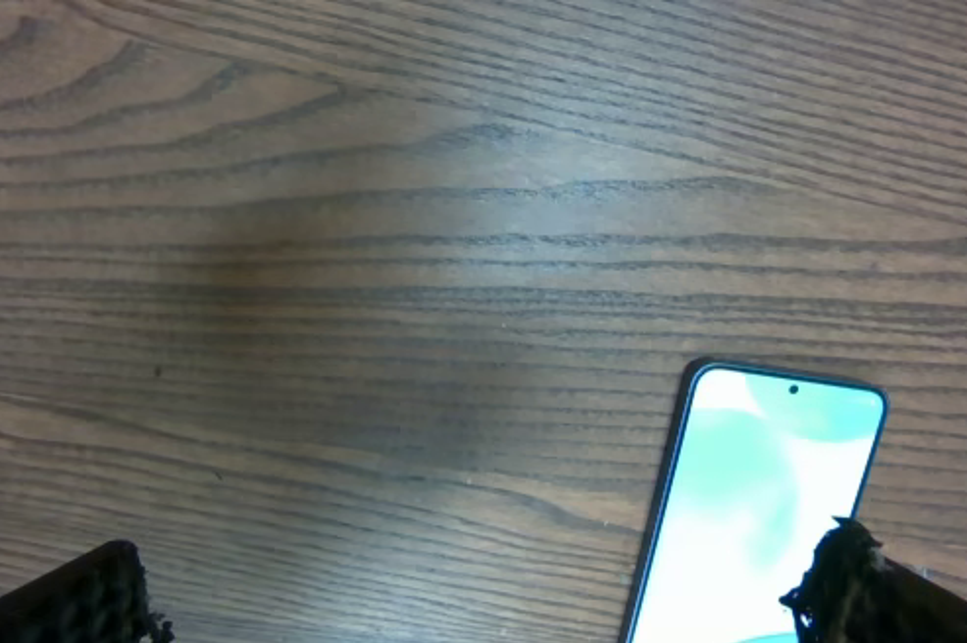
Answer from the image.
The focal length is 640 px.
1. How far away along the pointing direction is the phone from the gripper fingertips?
It's 122 millimetres.
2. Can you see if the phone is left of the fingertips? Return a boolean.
false
